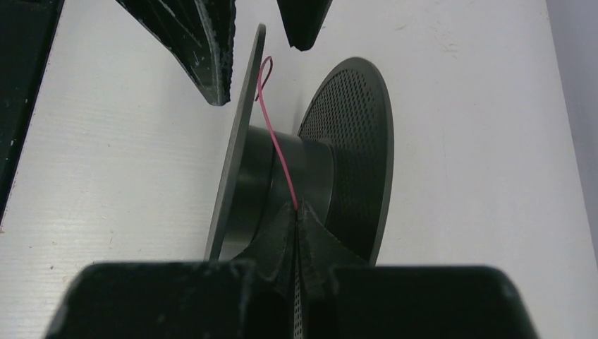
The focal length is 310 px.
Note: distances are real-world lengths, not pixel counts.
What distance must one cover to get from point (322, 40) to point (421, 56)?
14.7cm

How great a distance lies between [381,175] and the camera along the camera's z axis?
5.12 inches

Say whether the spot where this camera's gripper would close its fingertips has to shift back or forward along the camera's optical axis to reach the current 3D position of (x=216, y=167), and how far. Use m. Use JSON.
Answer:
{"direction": "forward", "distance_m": 0.154}

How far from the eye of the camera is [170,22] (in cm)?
10.6

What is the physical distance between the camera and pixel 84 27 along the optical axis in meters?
0.29

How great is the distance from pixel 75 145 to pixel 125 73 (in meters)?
0.08

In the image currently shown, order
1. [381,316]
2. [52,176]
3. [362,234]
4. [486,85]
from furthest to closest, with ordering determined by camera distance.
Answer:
1. [486,85]
2. [52,176]
3. [362,234]
4. [381,316]

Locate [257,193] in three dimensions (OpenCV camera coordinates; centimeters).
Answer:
(-2.3, 1.1, 16.3)

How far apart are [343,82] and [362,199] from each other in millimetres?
88

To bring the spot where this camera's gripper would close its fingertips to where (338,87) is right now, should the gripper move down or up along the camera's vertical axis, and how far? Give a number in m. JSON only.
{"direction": "up", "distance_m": 0.074}

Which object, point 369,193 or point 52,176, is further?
point 52,176

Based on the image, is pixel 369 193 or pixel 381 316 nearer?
pixel 381 316

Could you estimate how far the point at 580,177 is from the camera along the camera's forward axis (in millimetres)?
460

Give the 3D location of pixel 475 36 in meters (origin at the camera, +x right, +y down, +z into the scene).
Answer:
(0.271, -0.209, 0.464)

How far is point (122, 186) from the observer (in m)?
0.27

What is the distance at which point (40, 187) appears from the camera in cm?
25.5

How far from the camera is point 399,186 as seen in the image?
1.184ft

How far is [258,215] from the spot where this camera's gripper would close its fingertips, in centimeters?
2.7

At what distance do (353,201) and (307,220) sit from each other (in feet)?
0.13

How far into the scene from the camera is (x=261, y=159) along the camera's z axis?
0.546ft

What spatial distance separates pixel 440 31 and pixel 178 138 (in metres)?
0.40

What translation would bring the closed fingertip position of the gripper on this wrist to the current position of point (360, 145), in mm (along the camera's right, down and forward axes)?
(32, -31, 2)

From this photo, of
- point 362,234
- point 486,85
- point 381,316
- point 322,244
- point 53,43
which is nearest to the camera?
point 381,316

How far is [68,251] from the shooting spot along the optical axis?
25.1 cm

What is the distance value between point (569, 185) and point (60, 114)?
64.7 centimetres

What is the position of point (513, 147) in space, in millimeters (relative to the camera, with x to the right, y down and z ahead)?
(306, -36, 432)

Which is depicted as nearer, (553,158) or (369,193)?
(369,193)
